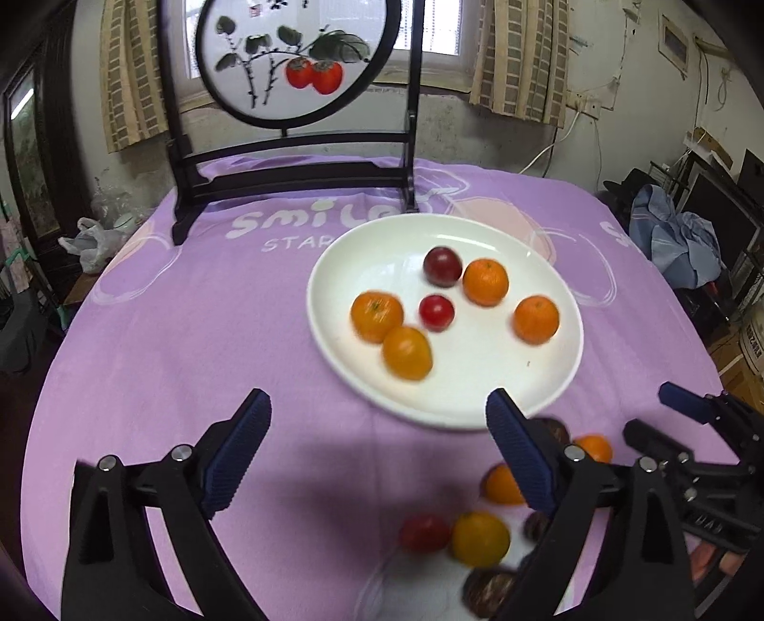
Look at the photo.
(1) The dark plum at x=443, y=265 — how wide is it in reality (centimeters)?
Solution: 3.8 centimeters
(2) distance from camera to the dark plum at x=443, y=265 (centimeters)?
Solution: 26.7 centimeters
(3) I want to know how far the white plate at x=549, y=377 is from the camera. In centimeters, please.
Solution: 20.5 centimeters
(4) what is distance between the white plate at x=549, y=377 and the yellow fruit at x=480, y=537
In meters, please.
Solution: 0.138 meters
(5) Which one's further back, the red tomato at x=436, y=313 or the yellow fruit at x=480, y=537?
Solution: The red tomato
